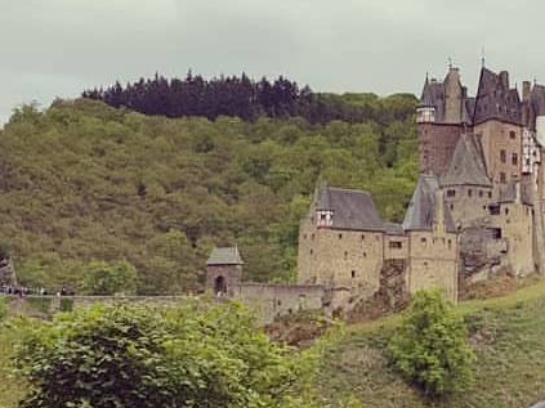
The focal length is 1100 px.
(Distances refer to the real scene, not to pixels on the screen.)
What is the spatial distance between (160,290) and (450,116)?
846 inches

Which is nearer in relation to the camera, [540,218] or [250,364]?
[250,364]

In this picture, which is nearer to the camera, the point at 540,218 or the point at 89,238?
the point at 540,218

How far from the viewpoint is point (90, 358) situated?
1129 cm

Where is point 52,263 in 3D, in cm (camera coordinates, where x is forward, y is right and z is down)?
(7422, -1407, 385)

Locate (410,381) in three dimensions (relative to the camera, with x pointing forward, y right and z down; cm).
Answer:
(5067, 637, 824)

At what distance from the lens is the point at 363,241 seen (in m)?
58.8

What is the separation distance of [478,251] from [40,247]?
31.0m

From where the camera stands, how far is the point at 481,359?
171ft

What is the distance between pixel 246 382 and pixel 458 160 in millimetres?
51674

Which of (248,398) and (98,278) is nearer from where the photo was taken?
(248,398)

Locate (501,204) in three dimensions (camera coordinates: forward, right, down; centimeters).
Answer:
(6006, 1266, 0)

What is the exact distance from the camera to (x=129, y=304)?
12.8 m

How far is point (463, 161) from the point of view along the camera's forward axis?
6272cm

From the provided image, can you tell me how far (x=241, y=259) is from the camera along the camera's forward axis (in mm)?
73565

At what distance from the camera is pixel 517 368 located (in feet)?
170

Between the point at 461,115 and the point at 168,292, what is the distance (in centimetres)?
2119

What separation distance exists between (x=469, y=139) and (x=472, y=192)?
13.4 feet

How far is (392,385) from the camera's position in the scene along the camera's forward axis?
5032 centimetres

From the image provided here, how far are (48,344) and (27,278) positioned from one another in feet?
203

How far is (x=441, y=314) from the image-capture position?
2001 inches

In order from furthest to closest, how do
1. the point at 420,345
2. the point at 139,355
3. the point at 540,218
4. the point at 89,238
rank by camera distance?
1. the point at 89,238
2. the point at 540,218
3. the point at 420,345
4. the point at 139,355

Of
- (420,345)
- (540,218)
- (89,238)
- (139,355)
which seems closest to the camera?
(139,355)
